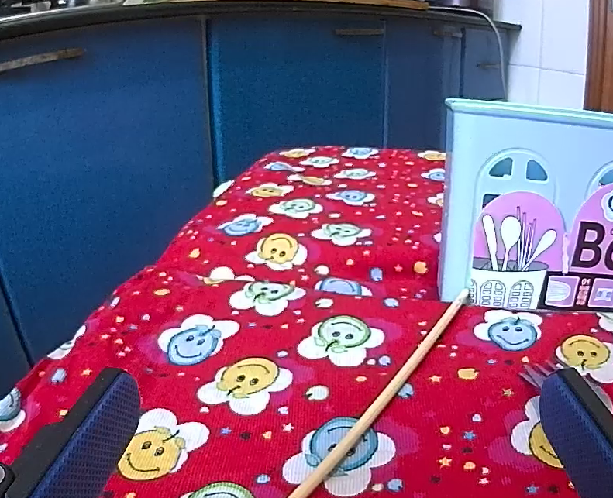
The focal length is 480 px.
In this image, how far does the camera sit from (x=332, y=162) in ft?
1.677

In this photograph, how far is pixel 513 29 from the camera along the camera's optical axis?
1.413m

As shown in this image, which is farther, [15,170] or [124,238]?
[124,238]

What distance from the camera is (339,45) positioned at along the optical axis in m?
0.876

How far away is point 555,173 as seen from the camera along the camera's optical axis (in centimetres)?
22.0

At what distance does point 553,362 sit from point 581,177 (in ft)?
0.317

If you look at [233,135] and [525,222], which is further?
[233,135]

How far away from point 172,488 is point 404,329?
136mm

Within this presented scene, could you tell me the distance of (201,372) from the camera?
0.215 metres

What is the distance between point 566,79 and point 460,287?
148.5cm

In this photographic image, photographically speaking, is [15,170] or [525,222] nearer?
[525,222]

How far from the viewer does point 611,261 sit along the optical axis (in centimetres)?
22.7

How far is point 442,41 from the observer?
1132mm

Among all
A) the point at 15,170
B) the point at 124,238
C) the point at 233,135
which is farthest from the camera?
the point at 233,135

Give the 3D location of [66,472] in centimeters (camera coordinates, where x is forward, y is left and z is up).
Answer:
(7.3, 4.4, -4.0)

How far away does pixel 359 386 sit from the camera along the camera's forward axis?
20.2cm

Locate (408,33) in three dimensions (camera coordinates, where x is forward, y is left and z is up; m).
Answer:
(1.019, -0.232, 0.502)

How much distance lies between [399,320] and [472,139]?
0.101 m

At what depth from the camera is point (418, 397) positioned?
0.624 ft

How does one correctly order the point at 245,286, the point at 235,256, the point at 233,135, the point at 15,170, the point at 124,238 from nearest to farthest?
1. the point at 245,286
2. the point at 235,256
3. the point at 15,170
4. the point at 124,238
5. the point at 233,135

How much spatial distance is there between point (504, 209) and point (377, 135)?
0.854 m

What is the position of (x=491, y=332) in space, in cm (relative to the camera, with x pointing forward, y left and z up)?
(22.7, -9.3, -4.3)

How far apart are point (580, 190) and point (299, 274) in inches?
6.98
